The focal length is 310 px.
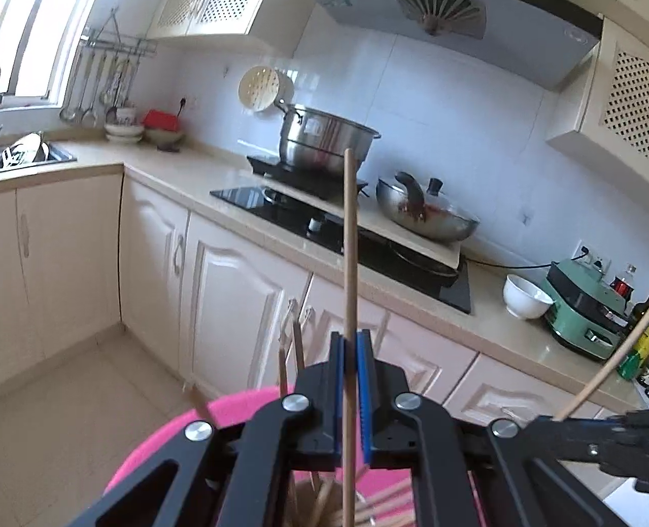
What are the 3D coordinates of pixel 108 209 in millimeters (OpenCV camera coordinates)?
(-756, -186, 893)

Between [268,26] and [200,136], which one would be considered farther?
[200,136]

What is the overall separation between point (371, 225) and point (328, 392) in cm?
68.3

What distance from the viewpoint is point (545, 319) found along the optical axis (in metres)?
0.705

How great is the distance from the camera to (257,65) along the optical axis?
1191 mm

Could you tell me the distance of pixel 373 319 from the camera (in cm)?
66.4

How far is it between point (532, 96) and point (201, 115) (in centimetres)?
147.4

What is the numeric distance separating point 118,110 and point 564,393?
1.909 m

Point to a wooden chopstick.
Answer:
(350, 248)

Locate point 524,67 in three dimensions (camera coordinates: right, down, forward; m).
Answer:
(0.638, -0.646, 0.715)

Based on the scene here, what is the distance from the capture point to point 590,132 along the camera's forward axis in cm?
54.0

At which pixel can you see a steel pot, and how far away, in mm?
[324, 136], 796 mm

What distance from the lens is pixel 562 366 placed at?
0.539 meters

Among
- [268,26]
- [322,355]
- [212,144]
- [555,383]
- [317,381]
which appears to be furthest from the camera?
[212,144]

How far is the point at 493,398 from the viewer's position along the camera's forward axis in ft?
1.972

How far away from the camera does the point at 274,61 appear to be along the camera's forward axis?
45.67 inches

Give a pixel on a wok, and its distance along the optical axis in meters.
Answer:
[425,217], 0.725 meters

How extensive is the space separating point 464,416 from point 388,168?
867 millimetres

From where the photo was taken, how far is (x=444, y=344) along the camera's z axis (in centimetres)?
61.3

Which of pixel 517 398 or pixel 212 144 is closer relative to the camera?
pixel 517 398
